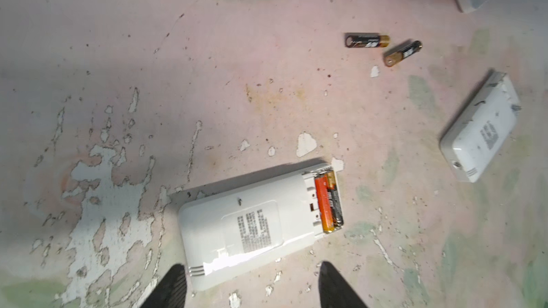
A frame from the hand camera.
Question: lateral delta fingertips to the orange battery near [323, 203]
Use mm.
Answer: right 60

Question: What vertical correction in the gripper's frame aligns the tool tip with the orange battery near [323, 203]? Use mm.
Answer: down 37

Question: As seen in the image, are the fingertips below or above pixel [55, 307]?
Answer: above

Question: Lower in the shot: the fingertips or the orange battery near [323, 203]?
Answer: the fingertips

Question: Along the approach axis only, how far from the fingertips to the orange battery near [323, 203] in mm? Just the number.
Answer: 81

